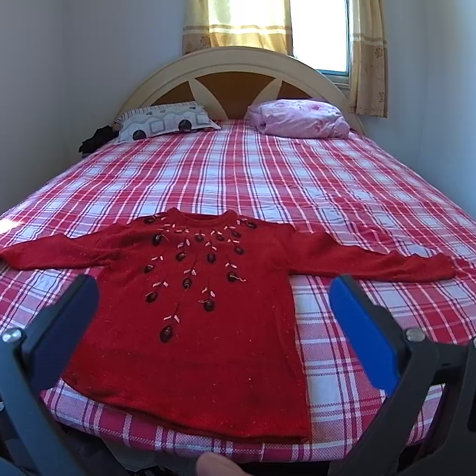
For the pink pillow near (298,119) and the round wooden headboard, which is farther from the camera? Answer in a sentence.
The more distant is the round wooden headboard.
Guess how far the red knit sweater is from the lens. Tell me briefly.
About 0.37 metres.
